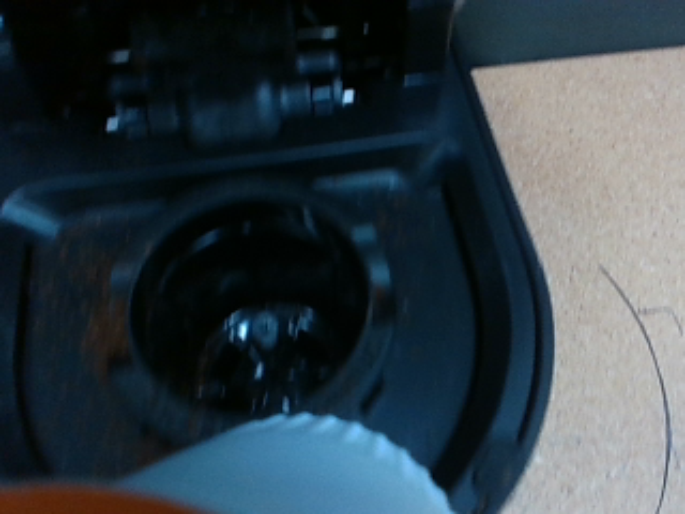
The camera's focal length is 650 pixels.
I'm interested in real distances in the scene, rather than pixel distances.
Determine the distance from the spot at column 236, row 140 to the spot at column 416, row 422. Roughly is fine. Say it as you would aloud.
Seventy-four millimetres
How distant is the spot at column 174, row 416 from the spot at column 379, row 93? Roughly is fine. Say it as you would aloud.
Eighty-nine millimetres
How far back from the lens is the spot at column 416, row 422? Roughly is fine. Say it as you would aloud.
One hundred twenty-eight millimetres
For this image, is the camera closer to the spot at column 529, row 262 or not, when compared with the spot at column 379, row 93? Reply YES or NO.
YES
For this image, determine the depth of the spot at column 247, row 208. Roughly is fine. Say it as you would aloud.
One hundred forty-seven millimetres
